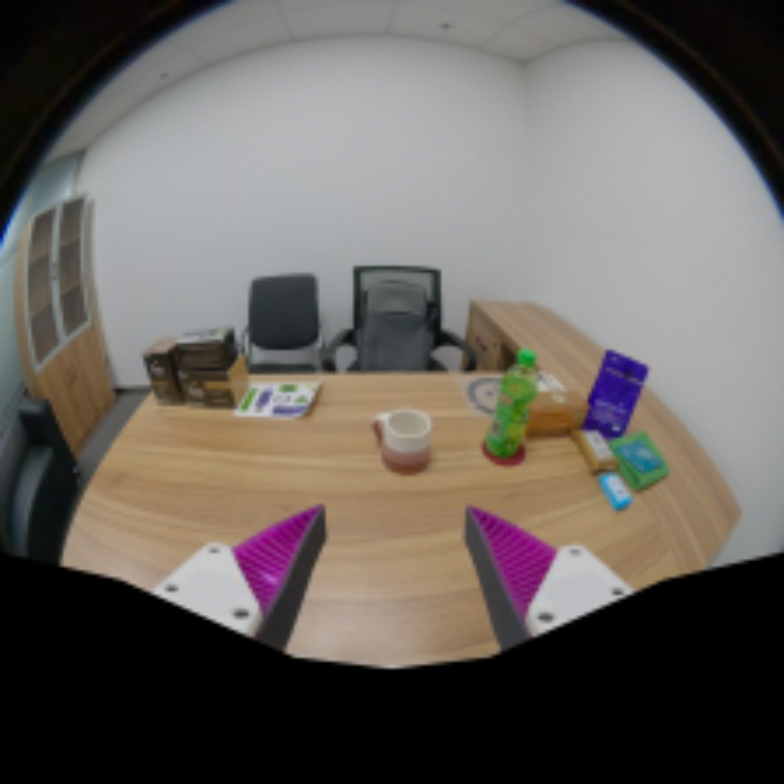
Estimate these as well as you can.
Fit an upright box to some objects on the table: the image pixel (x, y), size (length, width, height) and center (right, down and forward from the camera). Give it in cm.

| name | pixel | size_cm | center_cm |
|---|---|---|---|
| ceramic mug | [404, 435] | [10.8, 9.3, 7.9] | [1.7, 7.7, 51.5] |

